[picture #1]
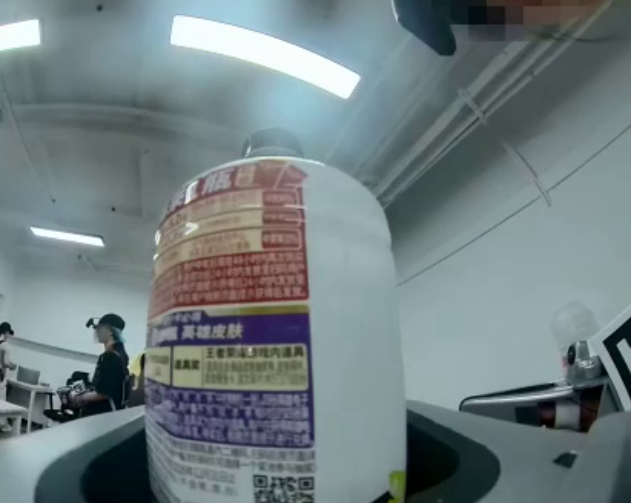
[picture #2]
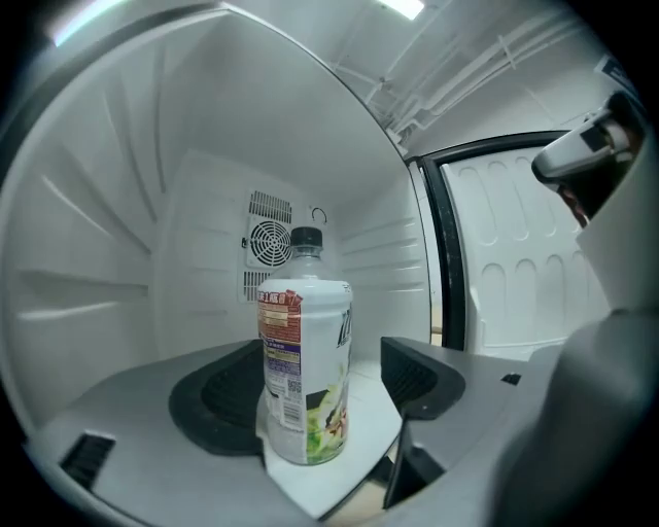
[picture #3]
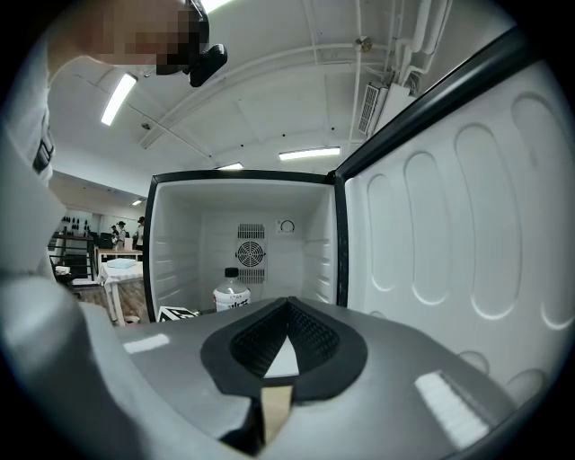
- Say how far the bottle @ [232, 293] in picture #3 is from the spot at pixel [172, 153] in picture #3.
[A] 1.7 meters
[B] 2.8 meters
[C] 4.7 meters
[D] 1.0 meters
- C
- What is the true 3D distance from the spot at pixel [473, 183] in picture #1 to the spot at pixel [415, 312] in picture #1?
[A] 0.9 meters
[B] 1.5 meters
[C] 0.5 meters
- B
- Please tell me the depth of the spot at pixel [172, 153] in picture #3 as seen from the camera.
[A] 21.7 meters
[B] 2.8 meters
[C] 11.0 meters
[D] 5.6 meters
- B
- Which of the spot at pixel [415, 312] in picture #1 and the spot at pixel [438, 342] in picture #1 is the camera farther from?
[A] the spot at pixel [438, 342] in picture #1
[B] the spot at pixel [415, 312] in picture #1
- B
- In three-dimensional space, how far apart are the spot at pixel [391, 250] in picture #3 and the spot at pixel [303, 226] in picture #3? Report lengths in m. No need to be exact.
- 0.3 meters
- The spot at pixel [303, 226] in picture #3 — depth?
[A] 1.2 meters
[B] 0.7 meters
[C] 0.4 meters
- C
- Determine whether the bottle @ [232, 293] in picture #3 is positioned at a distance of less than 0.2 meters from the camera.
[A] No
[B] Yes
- A
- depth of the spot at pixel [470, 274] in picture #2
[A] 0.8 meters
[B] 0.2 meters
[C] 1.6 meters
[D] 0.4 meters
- B
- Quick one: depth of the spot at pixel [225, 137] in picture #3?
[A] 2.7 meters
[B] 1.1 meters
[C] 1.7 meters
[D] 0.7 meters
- A
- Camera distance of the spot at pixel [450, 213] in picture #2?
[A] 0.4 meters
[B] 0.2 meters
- B
